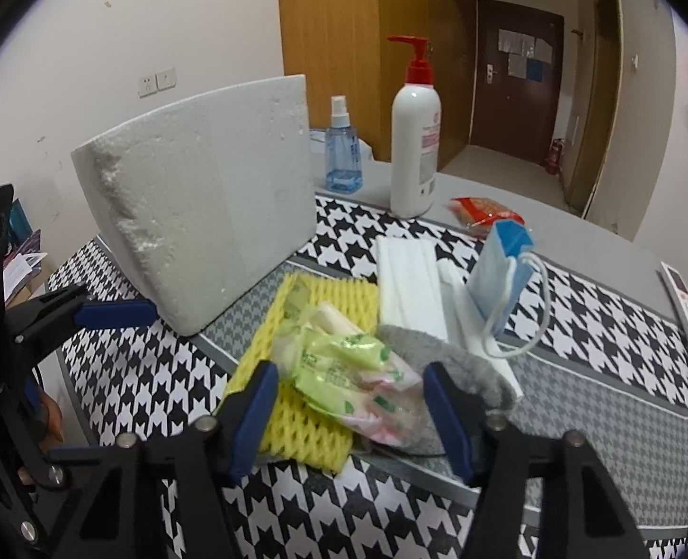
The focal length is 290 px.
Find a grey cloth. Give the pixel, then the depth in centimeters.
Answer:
(464, 371), 13.1 centimeters

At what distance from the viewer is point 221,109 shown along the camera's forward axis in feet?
0.491

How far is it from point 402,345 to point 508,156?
12.376 ft

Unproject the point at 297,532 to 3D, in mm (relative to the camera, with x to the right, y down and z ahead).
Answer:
(-24, 125, 102)

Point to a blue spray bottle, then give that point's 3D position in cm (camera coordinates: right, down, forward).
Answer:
[344,153], at (0.0, -15.9, 34.1)

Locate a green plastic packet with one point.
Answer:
(344, 371)

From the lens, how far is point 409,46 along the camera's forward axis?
1.185 meters

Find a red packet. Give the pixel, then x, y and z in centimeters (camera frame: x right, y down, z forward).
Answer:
(487, 210), at (15.4, -7.6, 27.8)

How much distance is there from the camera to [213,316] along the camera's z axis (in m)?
0.210

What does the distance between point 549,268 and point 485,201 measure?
0.348ft

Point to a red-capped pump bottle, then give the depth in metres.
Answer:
(413, 149), 0.256 metres

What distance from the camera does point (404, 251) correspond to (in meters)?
0.197

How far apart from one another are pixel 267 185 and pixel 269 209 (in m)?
0.020

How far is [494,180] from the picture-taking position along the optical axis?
2298 mm

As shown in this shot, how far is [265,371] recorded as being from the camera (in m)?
0.107

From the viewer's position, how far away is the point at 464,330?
17.5 cm

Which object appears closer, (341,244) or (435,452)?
(435,452)

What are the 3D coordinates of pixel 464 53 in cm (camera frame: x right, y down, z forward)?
(118.1, -227.7, 205.4)

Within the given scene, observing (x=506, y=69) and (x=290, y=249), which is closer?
(x=290, y=249)

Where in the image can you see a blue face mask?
(501, 276)

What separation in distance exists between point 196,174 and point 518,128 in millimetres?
3776

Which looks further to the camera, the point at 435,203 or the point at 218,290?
the point at 435,203

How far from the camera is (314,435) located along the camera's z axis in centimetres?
12.8
